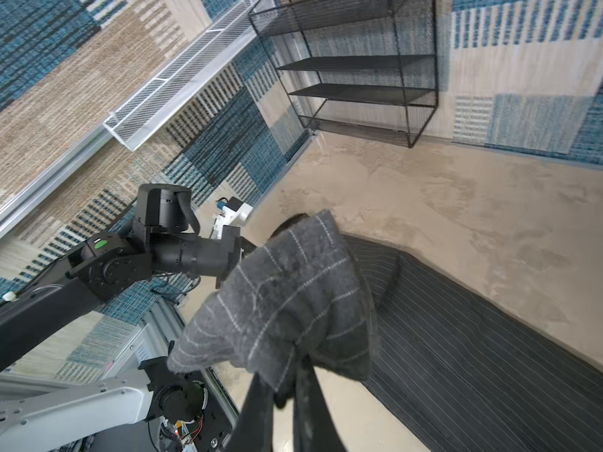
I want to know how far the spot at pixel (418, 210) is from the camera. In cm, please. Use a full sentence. From the lens, the spot at pixel (418, 210) is about 56.3 cm away.
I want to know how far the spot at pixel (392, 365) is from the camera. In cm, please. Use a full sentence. From the lens, the spot at pixel (392, 365) is about 41.5 cm away.
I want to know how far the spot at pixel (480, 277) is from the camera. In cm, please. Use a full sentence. From the lens, the spot at pixel (480, 277) is about 45.5 cm away.
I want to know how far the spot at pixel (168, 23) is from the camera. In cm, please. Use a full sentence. From the lens, the spot at pixel (168, 23) is about 52.2 cm away.
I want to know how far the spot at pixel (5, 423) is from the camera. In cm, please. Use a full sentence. From the lens, the spot at pixel (5, 423) is about 26.8 cm away.
